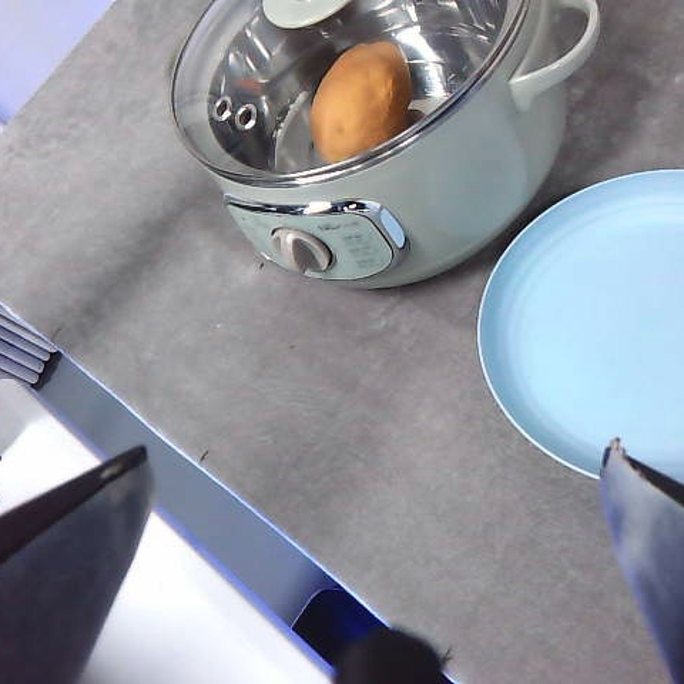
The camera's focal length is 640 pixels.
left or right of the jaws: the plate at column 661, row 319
right
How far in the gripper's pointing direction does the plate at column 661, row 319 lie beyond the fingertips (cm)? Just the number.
24.3
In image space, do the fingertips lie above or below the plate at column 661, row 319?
below
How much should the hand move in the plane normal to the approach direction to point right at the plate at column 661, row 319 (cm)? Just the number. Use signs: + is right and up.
16.7, -5.4
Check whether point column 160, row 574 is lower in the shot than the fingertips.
yes
